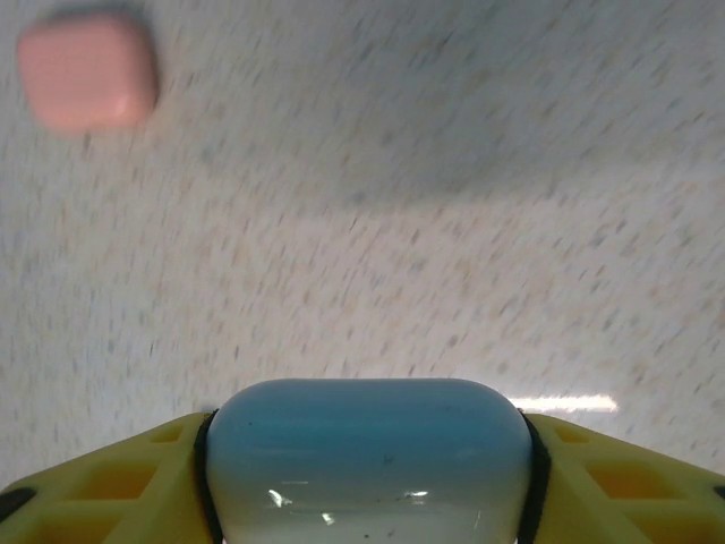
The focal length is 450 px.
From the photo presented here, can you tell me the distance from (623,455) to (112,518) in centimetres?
7.6

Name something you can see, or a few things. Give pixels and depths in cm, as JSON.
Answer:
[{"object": "glossy white charging case", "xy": [368, 465], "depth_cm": 6.9}, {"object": "pink case", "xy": [87, 70], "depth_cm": 18.1}]

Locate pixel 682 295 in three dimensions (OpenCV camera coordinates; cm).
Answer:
(12.4, 0.7, 17.1)

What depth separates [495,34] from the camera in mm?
167

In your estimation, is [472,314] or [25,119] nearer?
[472,314]

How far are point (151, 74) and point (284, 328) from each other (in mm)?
126

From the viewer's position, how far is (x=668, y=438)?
0.600ft

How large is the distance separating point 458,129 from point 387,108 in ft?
0.098

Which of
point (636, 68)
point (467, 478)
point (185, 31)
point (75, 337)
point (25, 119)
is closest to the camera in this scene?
point (467, 478)

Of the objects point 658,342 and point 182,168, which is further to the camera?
point 182,168

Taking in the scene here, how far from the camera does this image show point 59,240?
0.226m

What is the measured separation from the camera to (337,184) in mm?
190

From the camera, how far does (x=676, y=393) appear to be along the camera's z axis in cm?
17.9

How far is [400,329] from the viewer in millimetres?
198

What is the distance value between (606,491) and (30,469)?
1.042ft

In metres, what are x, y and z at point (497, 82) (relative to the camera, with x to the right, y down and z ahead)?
(0.051, -0.075, 0.170)

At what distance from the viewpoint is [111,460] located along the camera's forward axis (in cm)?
7.1

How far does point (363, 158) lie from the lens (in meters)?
0.186
